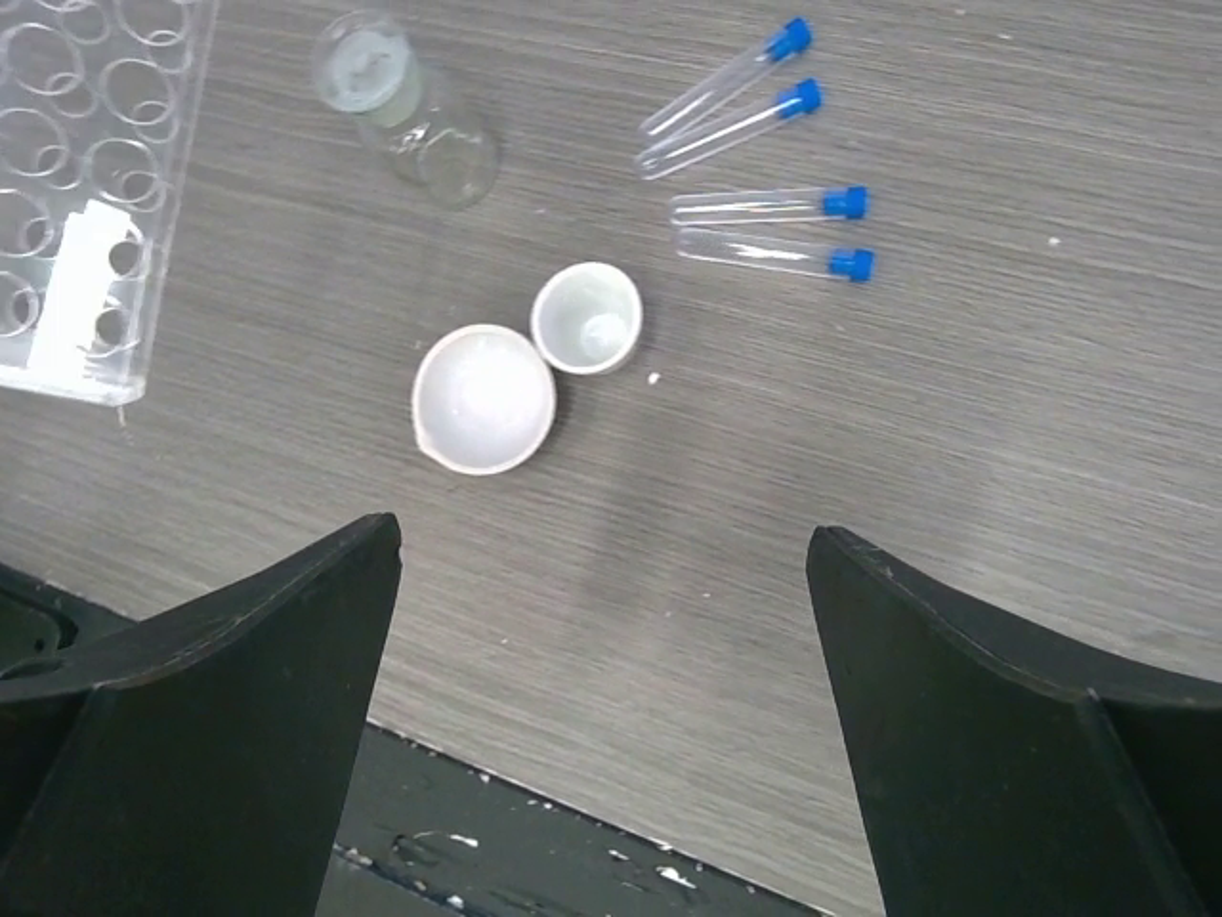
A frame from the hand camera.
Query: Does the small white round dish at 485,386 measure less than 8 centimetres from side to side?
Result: Yes
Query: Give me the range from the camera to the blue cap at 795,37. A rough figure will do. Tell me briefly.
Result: The blue cap at 795,37 appears at a camera distance of 32 centimetres.
